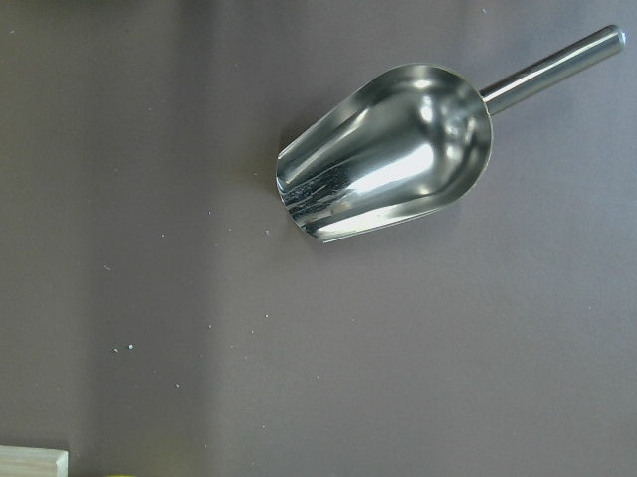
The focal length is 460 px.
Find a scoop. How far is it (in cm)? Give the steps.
Pixel: (389, 165)
Edges: (413, 63), (486, 165)
Size in the image = sqrt((486 - 413)^2 + (165 - 63)^2) = 125 px
True size: about 8.2 cm
Depth = focal length * true size / size in the image = 460 * 8.2 / 125 = 30.2 cm
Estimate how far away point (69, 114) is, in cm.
32.2
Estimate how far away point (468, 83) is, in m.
0.293
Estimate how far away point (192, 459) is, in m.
0.350
